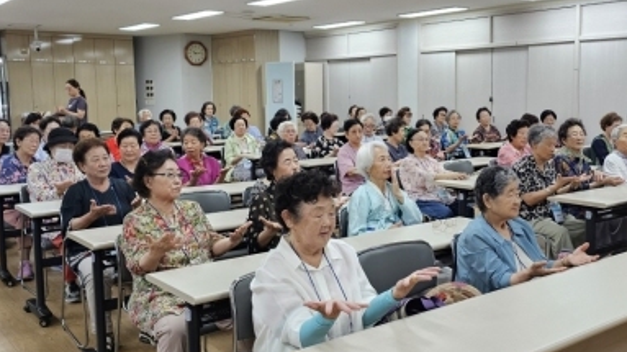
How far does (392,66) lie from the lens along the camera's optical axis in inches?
496

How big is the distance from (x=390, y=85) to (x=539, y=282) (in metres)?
10.4

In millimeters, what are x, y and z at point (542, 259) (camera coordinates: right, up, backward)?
(1080, -394, -3027)

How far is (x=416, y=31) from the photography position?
1187 centimetres

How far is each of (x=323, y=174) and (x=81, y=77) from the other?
13.8m

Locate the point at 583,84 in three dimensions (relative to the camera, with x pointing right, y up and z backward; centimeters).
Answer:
(391, 133, -925)

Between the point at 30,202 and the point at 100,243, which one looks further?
the point at 30,202

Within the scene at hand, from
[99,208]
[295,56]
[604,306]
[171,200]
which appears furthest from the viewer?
[295,56]

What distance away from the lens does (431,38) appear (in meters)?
11.6

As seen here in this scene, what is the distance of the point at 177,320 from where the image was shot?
290 centimetres

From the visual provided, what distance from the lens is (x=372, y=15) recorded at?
11.2m

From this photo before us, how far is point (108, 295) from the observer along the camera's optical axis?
4.31 metres

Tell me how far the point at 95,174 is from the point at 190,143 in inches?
59.5

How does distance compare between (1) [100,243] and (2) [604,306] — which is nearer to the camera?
(2) [604,306]

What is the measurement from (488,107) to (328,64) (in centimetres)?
447

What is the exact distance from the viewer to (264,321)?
87.5 inches

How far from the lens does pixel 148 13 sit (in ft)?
36.4

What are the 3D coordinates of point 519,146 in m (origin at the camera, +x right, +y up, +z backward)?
(1.93, 0.28, -6.03)

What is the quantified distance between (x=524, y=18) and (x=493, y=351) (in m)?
9.10

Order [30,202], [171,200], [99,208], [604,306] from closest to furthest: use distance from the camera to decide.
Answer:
[604,306] < [171,200] < [99,208] < [30,202]

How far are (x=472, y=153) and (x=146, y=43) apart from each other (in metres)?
9.19

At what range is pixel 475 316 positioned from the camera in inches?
82.4

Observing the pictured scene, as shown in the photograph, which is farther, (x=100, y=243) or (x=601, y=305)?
(x=100, y=243)
